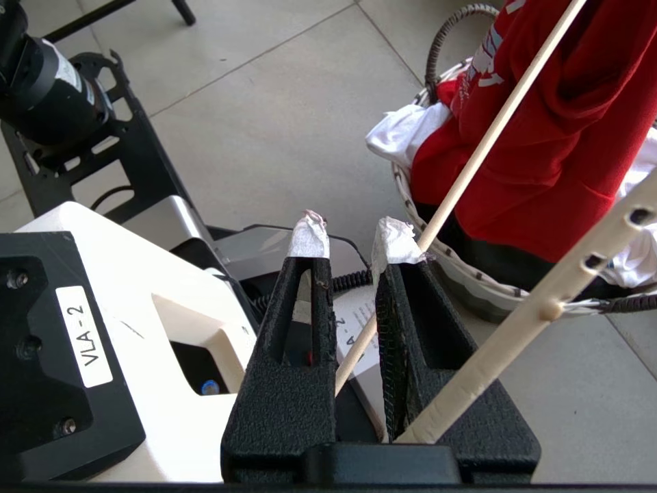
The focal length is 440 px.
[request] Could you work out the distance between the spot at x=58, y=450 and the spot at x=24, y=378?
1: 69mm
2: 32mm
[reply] 2
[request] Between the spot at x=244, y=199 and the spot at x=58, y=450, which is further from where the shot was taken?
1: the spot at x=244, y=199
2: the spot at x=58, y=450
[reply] 1
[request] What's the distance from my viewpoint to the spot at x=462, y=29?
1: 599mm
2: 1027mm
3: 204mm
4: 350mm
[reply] 2
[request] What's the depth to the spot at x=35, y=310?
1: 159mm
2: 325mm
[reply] 1
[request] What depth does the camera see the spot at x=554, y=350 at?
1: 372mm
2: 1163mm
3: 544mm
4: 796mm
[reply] 4
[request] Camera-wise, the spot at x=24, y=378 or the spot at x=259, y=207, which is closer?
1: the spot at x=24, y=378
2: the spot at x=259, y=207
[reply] 1
